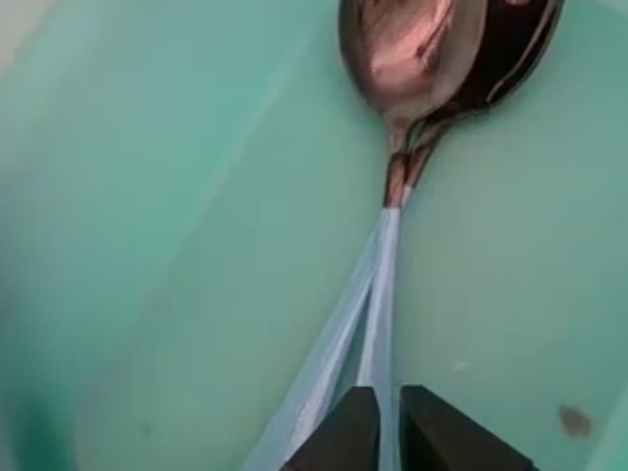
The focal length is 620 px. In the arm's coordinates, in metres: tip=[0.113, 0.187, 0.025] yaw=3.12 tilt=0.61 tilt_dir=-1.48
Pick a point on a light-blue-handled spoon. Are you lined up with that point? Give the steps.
Light-blue-handled spoon: at (446, 27)
Going straight down, the gripper lands at: (383, 421)
Gap right in the picture ≈ 0.015 m
Gap up in the picture ≈ 0.082 m
Picture right, in the arm's axes = (cos(yaw), sin(yaw)) = (cos(3.12), sin(3.12)) = (-1.000, 0.022)
Picture up, in the arm's axes = (-sin(yaw), cos(yaw)) = (-0.022, -1.000)
Move = gap right * picture right + gap up * picture up = 0.015 * (-1.000, 0.022) + 0.082 * (-0.022, -1.000) = (-0.017, -0.082) m
Target = tip + move = (0.113, 0.187) + (-0.017, -0.082) = (0.096, 0.105) m
Length of the move = sqrt((-0.017)^2 + (-0.082)^2) = 0.084 m
Lined up (within 0.02 m)? 0.084 >= 0.02, so no
